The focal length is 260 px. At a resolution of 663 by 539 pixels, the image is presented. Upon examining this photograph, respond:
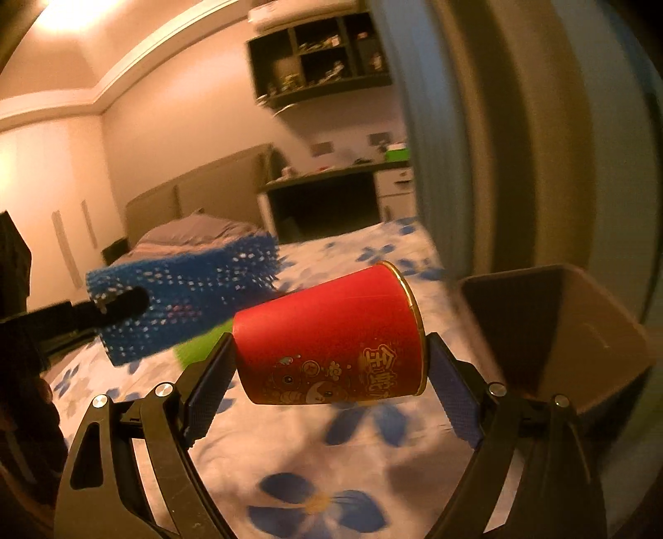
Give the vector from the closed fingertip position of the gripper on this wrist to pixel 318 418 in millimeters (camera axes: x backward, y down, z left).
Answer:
(-92, 107, 12)

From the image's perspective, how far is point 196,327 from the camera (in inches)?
7.21

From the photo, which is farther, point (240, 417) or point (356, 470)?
point (240, 417)

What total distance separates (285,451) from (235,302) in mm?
145

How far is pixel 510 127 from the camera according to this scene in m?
0.308

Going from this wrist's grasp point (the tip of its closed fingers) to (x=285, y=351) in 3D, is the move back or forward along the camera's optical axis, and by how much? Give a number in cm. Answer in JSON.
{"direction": "back", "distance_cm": 1.9}

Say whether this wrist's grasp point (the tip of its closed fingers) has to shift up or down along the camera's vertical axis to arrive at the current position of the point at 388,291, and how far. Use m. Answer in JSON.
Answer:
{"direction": "up", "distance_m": 0.027}

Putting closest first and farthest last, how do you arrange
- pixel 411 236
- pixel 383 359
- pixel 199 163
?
pixel 383 359 → pixel 411 236 → pixel 199 163

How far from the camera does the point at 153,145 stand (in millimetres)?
1942

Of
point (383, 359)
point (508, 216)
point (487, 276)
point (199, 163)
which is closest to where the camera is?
point (383, 359)

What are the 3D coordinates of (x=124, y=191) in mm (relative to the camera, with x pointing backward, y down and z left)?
(-2186, -929, 2406)

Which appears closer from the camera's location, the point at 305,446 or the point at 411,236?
the point at 305,446

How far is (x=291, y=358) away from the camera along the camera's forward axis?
0.109 metres

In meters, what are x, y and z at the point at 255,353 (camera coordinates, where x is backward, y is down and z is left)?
(-0.111, 0.038, 0.034)

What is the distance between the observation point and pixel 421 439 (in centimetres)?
17.5

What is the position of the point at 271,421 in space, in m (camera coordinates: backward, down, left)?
(-0.224, 0.152, 0.059)

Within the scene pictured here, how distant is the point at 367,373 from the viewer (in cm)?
10.5

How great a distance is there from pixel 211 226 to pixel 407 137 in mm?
1446

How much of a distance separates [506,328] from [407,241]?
32.4 cm

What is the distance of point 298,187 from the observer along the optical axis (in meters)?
1.713

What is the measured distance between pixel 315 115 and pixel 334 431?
2084 mm

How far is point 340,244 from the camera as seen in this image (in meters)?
0.665

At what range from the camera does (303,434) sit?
20.5 cm

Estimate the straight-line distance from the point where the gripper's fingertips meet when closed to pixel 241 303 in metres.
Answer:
0.118

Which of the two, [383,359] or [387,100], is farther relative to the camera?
[387,100]

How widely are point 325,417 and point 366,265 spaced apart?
35.2 centimetres

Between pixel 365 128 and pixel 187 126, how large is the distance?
1.631 metres
